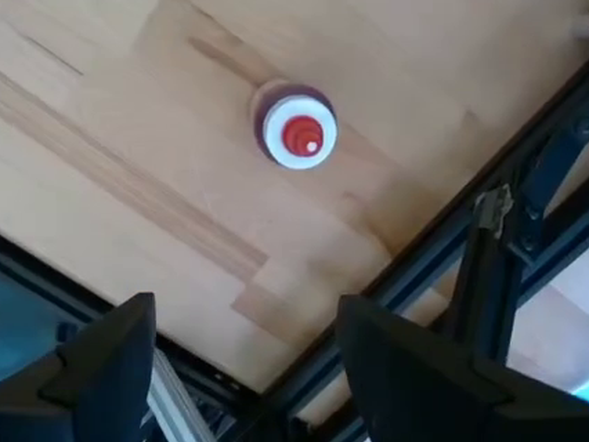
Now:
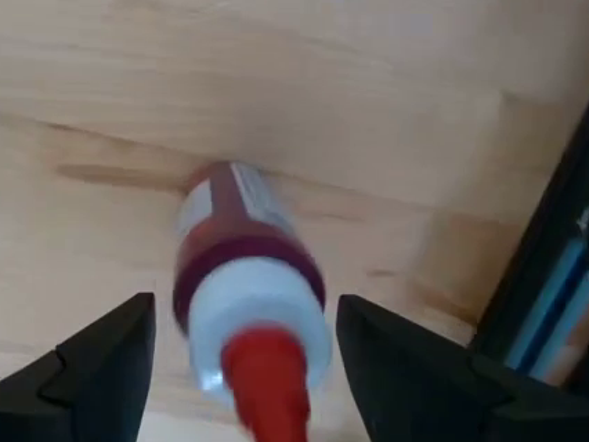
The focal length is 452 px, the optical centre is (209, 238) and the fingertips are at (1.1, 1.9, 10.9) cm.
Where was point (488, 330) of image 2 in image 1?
[399, 262]
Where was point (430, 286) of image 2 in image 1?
[376, 218]
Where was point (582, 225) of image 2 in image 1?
[476, 203]
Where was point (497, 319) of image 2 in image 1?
[406, 256]
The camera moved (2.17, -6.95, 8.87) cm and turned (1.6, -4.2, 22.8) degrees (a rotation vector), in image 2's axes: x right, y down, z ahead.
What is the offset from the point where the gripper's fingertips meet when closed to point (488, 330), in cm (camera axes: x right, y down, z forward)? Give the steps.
Match in image 1: (399, 262)
Lens distortion: small
Without the rotation = (399, 262) rotated by (-1.6, 4.2, -22.8) degrees = (435, 191)
Disparity in y = 191 - 330 = -139 px
Pixels from centre = 191 - 238 = -47 px
Depth = (focal length · move down - pixels from centre · move ahead) / disparity = (452 · (-6.95) - (-47) · 8.87) / (-139) = (-3141.4 - (-416.89)) / (-139) = -2724.51 / (-139) = 19.6 cm
Right of the camera ≈ 12.3 cm
Down from the camera ≈ 4.1 cm
Offset = (right, down, depth) - fingertips = (12.3, 4.1, 19.6) - (1.1, 1.9, 10.9) = (11.2, 2.2, 8.7) cm
Between the fingers? no
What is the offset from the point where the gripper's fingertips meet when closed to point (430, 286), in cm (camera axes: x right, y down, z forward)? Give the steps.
Match in image 1: (376, 218)
Lens distortion: small
Without the rotation = (376, 218) rotated by (-1.6, 4.2, -22.8) degrees = (394, 159)
Disparity in y = 159 - 286 = -127 px
Pixels from centre = 159 - 238 = -79 px
Depth = (focal length · move down - pixels from centre · move ahead) / disparity = (452 · (-6.95) - (-79) · 8.87) / (-127) = (-3141.4 - (-700.73)) / (-127) = -2440.67 / (-127) = 19.2 cm
Right of the camera = (x - centre x) · depth / focal length = (430 - 209) · 19.2 / 452 = 9.4 cm
Down from the camera = (y - centre y) · depth / focal length = (286 - 238) · 19.2 / 452 = 2.0 cm
Offset = (right, down, depth) - fingertips = (9.4, 2.0, 19.2) - (1.1, 1.9, 10.9) = (8.3, 0.1, 8.3) cm
Between the fingers? no
